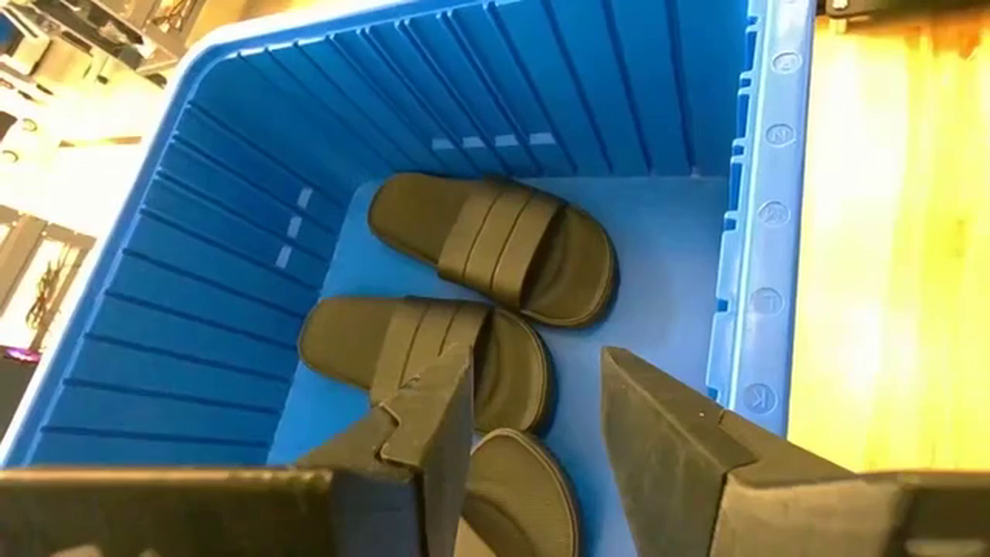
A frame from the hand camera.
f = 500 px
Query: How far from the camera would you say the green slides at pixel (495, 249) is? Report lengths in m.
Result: 0.396 metres.
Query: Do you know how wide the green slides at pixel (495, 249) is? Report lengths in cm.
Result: 9.8 centimetres.
